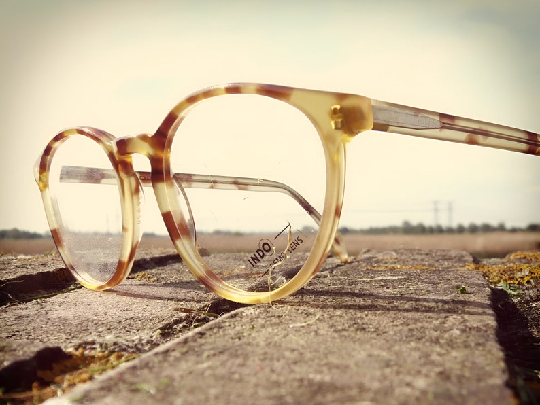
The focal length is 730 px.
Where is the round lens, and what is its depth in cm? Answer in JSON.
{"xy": [251, 187], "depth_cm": 16.9}
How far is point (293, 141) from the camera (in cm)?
16.2
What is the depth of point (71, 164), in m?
0.208
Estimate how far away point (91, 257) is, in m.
0.197
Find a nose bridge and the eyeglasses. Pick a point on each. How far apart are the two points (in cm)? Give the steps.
Nose bridge: at (139, 145), depth ≈ 17.3 cm
Eyeglasses: at (231, 185), depth ≈ 17.2 cm
Difference across the image ≈ 2.4 cm
Depth difference = 17.3 - 17.2 = 0.1 cm
Distance = sqrt(difference across the image^2 + depth difference^2) = sqrt(2.4^2 + 0.1^2) = 2.4 cm
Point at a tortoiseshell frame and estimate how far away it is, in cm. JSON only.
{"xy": [334, 141], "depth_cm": 15.0}
